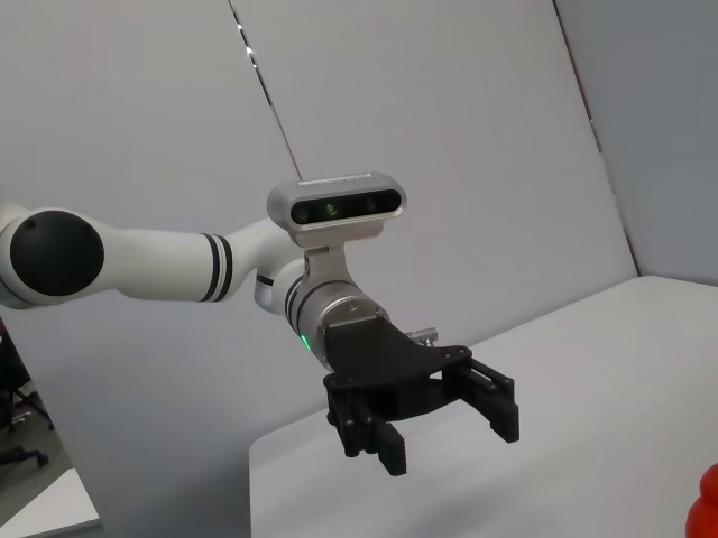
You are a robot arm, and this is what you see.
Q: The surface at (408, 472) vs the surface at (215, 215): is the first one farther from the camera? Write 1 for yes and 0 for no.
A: 0
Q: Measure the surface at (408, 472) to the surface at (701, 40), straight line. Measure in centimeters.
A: Around 52.5 cm.
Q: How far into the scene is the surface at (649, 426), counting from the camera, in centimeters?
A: Around 57.1 cm.
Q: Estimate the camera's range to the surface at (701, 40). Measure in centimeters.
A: Around 70.0 cm.
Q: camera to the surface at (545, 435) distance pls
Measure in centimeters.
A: Around 61.9 cm.
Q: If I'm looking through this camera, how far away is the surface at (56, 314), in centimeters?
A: Around 79.8 cm.
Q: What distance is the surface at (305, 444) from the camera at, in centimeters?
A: Around 80.1 cm.
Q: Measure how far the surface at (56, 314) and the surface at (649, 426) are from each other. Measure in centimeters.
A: Around 64.2 cm.
